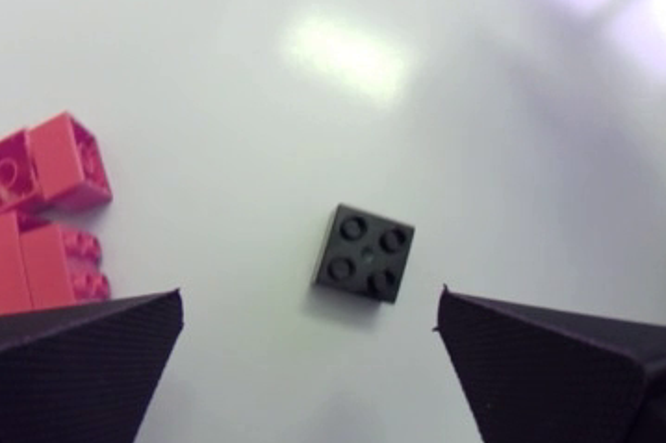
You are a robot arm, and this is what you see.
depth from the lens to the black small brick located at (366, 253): 6 inches
